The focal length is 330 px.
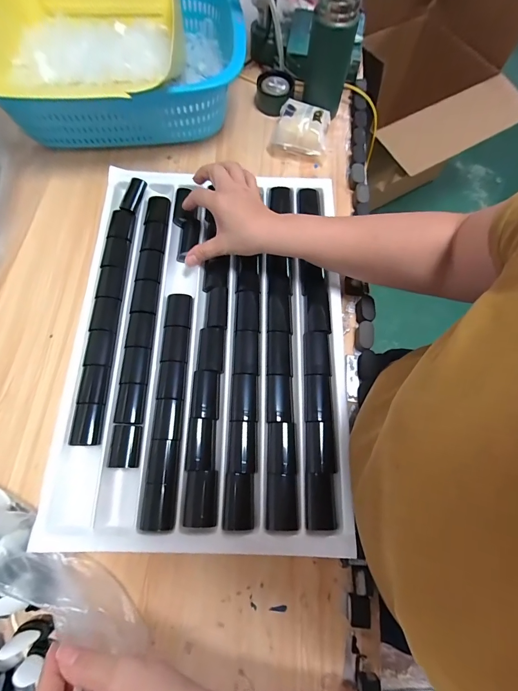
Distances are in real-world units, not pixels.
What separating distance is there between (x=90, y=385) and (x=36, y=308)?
141 millimetres

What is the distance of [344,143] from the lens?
1.858 ft

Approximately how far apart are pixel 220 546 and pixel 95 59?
67.4cm

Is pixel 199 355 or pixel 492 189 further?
pixel 492 189

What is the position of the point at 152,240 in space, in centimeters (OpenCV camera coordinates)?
(-14.9, -14.4, 46.7)

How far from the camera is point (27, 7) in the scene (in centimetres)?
53.4

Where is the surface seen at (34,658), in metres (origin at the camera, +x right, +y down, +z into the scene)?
(-0.210, 0.294, 0.295)

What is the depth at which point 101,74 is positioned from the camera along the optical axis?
49.4 cm

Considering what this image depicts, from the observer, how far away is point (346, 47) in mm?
550

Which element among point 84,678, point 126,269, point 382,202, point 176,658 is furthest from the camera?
point 382,202

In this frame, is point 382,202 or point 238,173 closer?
point 238,173

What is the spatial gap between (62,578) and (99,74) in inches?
25.52

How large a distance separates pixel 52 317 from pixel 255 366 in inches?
10.93

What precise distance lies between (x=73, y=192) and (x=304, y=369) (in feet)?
1.43

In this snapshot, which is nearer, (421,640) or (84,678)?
(421,640)

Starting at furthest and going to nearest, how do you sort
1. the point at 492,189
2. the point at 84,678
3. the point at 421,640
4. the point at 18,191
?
the point at 492,189 > the point at 18,191 > the point at 84,678 > the point at 421,640

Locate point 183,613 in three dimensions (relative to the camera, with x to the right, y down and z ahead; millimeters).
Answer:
(-78, 280, 329)

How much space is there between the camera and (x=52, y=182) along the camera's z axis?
0.52 m

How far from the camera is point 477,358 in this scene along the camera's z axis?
0.614 ft

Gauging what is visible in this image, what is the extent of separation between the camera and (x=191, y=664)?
315mm

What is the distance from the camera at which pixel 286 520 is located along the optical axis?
1.130 ft

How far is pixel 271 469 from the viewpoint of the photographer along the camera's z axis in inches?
14.35

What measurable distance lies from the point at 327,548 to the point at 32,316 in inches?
18.00
